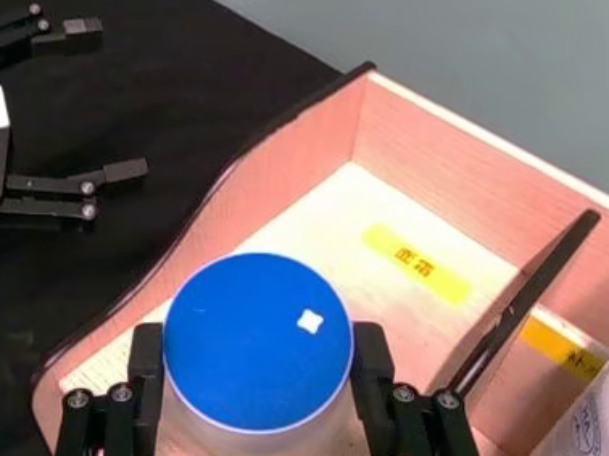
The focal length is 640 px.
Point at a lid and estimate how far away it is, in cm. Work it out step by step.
Position in the image: (253, 342)
Endpoints: (174, 385), (341, 301)
Size in pixels = sqrt((341 - 174)^2 + (385 - 301)^2) = 187 px
Real size: about 4.6 cm
Distance from the camera = focal length * real size / size in pixels = 640 * 4.6 / 187 = 15.7 cm
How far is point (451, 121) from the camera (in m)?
0.26
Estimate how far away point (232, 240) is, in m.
0.27
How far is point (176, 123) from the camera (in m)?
0.47
